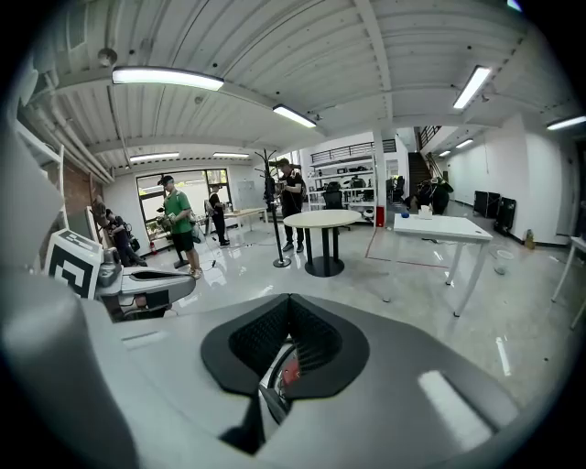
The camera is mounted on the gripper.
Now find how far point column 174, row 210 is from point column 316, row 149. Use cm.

approximately 725.3 centimetres

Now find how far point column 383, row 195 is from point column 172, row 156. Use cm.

approximately 502.0 centimetres

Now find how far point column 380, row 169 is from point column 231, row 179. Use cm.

approximately 483.8 centimetres

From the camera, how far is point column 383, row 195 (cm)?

approximately 297.4 centimetres

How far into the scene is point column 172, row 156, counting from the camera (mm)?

approximately 2286 millimetres

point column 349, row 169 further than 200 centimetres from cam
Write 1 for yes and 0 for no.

1

